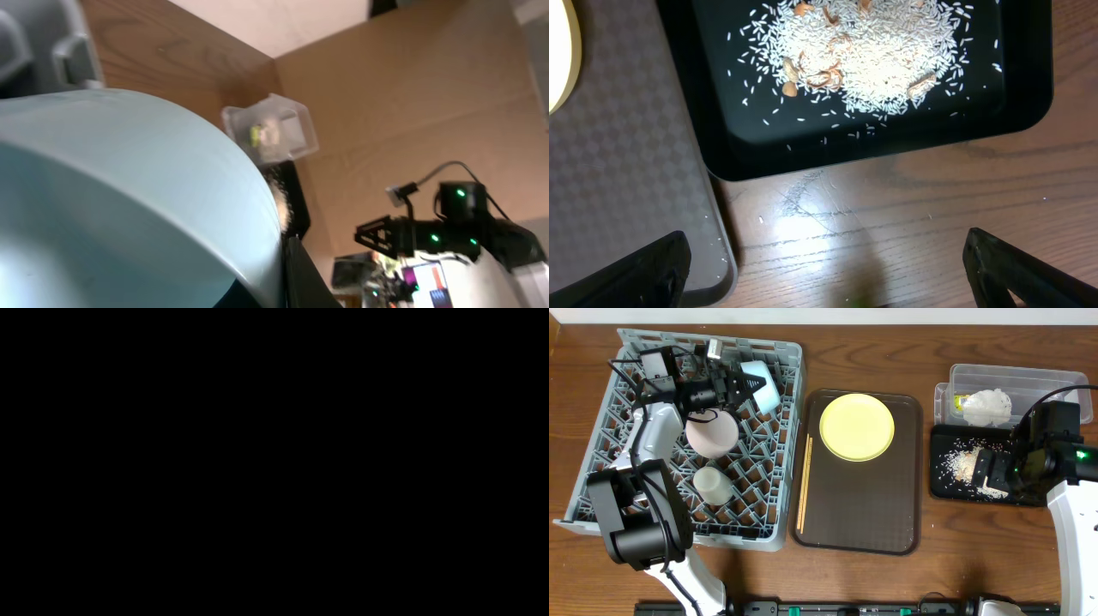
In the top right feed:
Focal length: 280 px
So is the black tray located at (999, 111) left of the fingers, or right of them?
(1) right (2) left
1
For alignment with the black tray located at (999, 111), how much vertical motion in the tool frame does the gripper need?
0.3 cm up
How far must the jaws travel forward to reach the level of the black tray located at (999, 111)?
(1) 8.5 cm (2) 32.1 cm (3) 16.5 cm
3
